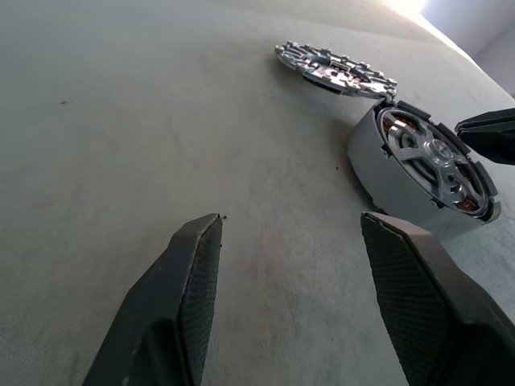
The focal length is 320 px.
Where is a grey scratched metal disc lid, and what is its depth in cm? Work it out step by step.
Pixel: (330, 71)
Endpoints: (275, 51), (395, 93)
Span in the image = sqrt((395 - 275)^2 + (93 - 51)^2) = 127 px
Actual span: about 8.2 cm
Distance = focal length * actual span / span in the image = 320 * 8.2 / 127 = 20.7 cm
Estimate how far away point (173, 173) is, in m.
0.126
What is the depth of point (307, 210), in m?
0.143
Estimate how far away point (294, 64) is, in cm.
19.7
